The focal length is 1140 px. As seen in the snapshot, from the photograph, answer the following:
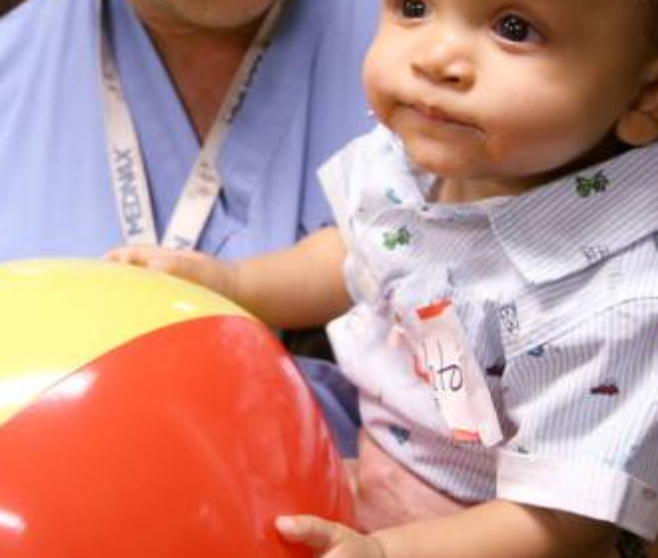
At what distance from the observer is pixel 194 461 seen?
74 centimetres

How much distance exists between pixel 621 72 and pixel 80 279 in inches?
16.5

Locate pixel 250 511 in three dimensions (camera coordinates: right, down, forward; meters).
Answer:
(-0.05, 0.15, 0.75)

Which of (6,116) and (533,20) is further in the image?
(6,116)

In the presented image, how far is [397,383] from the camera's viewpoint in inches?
37.5

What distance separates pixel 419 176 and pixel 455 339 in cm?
17

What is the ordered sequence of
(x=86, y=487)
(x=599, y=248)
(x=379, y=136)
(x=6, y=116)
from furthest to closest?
(x=6, y=116), (x=379, y=136), (x=599, y=248), (x=86, y=487)

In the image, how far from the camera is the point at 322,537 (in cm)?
77

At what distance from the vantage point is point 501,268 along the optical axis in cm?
89

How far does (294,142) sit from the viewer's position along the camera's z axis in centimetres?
115

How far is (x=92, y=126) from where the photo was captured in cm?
119

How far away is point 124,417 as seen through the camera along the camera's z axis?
741 mm

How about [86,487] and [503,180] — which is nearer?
[86,487]

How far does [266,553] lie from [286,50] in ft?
1.93

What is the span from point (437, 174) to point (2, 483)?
0.41 metres

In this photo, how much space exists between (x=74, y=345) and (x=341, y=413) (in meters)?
0.37

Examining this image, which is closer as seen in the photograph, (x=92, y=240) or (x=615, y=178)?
(x=615, y=178)

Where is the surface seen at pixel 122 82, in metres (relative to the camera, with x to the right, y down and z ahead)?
(-0.22, -0.21, 1.20)

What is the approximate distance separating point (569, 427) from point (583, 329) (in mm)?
71

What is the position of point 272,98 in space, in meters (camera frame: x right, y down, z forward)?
(-0.06, -0.19, 1.16)

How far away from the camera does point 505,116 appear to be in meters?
0.79

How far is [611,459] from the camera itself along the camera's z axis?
32.3 inches

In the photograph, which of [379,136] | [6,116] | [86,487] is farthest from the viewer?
[6,116]
